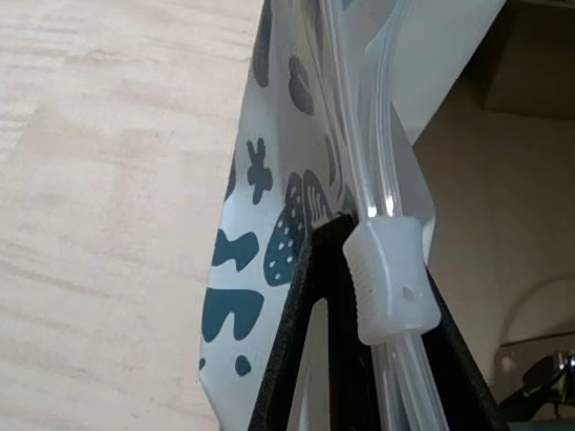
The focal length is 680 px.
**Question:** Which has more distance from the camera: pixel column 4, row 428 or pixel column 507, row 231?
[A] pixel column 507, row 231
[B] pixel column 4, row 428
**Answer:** [A]

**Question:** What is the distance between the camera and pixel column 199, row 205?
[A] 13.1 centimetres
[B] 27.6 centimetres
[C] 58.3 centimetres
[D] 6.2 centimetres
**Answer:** [B]

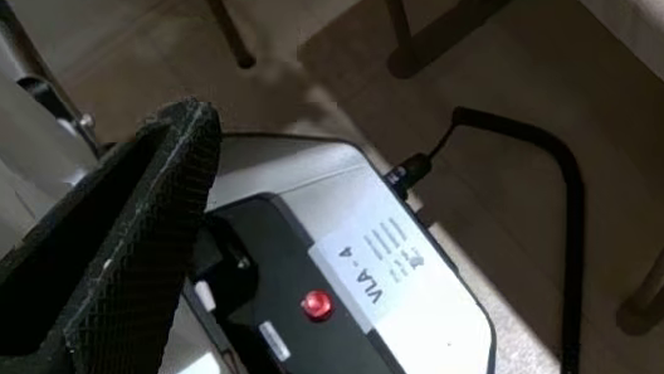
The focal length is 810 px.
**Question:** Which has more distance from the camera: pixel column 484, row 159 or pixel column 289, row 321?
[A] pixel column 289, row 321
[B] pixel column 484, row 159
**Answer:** [B]

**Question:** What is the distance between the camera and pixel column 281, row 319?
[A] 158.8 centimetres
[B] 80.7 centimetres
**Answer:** [B]

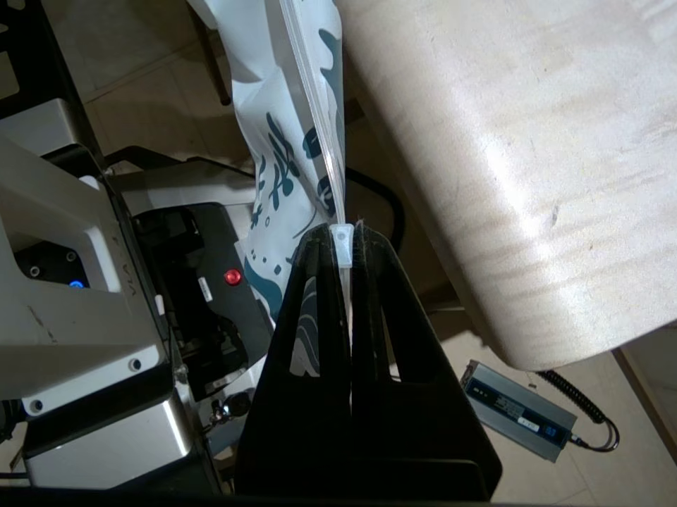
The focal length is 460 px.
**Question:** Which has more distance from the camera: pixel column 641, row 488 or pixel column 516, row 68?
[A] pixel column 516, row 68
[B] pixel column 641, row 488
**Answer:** [B]

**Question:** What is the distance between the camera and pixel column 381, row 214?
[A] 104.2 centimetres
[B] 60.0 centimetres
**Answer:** [A]

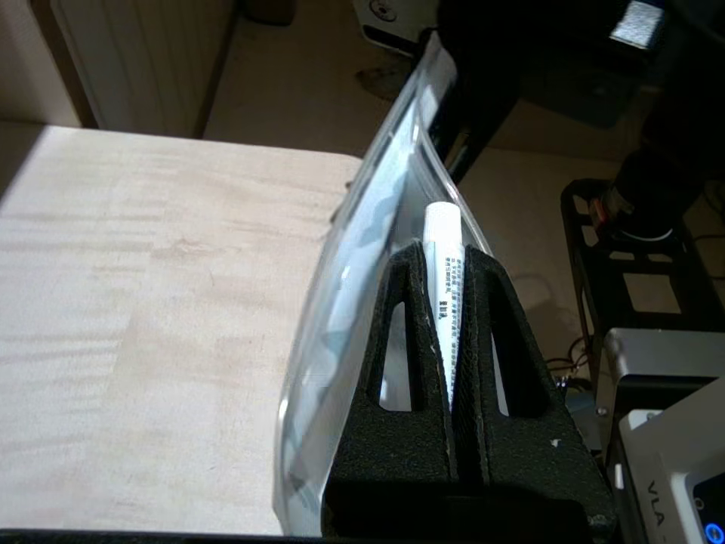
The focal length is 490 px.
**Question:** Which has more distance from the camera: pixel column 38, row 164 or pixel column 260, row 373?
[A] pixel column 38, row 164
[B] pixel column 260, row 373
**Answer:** [A]

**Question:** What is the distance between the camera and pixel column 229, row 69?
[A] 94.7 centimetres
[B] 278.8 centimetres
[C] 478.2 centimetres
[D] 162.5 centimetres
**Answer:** [D]

